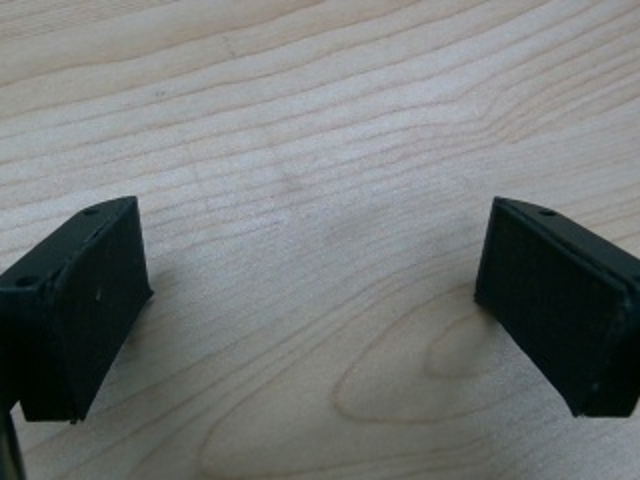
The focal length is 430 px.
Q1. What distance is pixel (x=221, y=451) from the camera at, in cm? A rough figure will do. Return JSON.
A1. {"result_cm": 9}

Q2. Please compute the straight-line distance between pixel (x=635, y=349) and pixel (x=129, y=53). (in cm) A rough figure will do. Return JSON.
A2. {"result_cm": 14}

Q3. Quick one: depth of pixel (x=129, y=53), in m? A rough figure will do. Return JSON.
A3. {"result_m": 0.12}

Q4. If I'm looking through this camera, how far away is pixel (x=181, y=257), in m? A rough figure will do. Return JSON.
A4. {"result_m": 0.10}

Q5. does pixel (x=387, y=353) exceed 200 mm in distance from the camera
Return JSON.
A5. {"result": false}

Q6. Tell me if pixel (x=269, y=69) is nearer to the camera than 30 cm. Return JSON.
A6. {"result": true}

